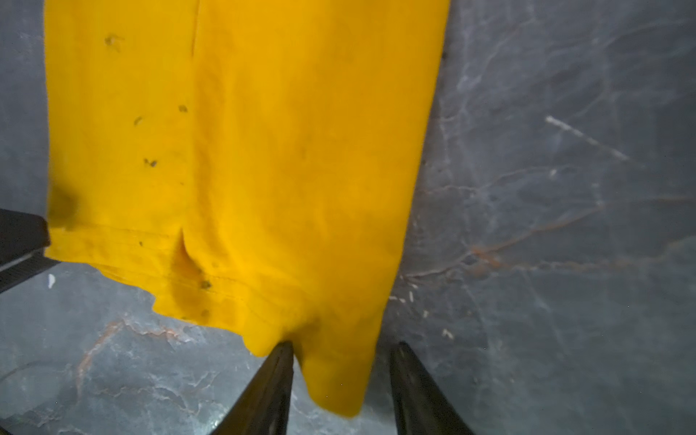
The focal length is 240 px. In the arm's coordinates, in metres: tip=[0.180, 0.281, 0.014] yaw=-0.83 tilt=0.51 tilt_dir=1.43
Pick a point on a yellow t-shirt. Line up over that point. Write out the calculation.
Yellow t-shirt: pixel (237, 118)
Going straight down, the gripper lands at: (342, 355)
Error right in the picture ≈ -0.040 m
Error up in the picture ≈ 0.085 m
Picture right, in the arm's axes = (cos(yaw), sin(yaw)) = (cos(-0.83), sin(-0.83)) = (0.675, -0.738)
Picture up, in the arm's axes = (-sin(yaw), cos(yaw)) = (0.738, 0.675)
Move = error right * picture right + error up * picture up = -0.040 * (0.675, -0.738) + 0.085 * (0.738, 0.675) = (0.036, 0.087) m
Goal = tip + move = (0.180, 0.281) + (0.036, 0.087) = (0.216, 0.368) m
Distance to move = sqrt(0.036^2 + 0.087^2) = 0.094 m
Lined up already (within 0.02 m)? 0.094 >= 0.02, so no
